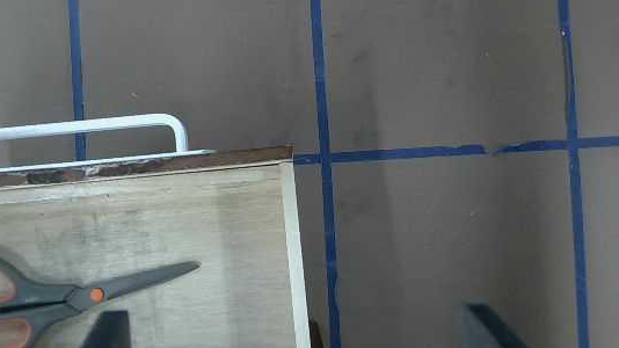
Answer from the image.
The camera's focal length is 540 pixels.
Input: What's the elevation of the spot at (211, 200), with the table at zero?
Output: 11.6 cm.
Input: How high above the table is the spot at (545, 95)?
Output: 0.0 cm.
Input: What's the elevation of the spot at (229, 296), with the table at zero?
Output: 12.3 cm.
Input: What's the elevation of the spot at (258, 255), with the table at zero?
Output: 12.0 cm.
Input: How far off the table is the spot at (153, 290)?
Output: 12.3 cm.
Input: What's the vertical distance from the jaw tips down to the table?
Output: 36.9 cm.
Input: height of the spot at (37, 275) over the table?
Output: 12.0 cm.
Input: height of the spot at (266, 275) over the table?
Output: 12.1 cm.
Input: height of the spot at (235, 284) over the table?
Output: 12.3 cm.
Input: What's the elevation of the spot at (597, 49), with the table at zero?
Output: 0.0 cm.
